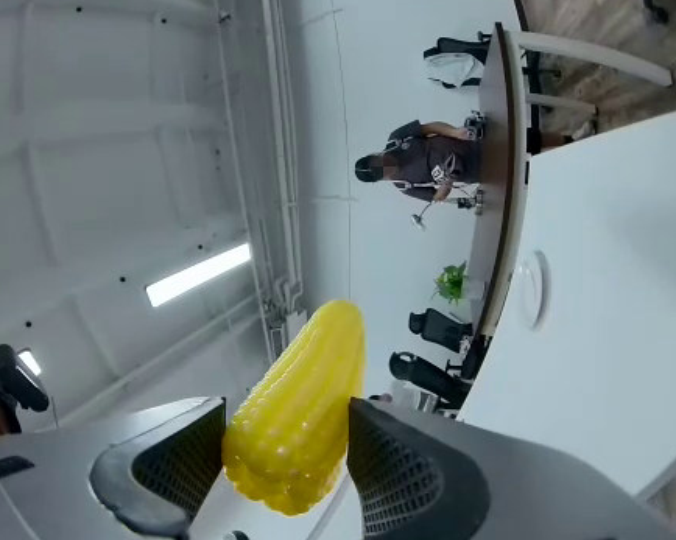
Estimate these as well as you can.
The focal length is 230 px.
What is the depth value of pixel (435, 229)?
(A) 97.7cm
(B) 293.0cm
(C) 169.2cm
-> (B) 293.0cm
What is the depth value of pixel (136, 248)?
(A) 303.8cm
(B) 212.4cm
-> (B) 212.4cm
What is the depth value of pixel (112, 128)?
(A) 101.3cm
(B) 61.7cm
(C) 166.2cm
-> (C) 166.2cm
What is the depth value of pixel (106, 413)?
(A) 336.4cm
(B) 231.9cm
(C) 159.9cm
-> (C) 159.9cm
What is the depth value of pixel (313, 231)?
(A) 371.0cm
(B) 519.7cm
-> (A) 371.0cm
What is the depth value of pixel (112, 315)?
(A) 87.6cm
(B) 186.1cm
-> (B) 186.1cm
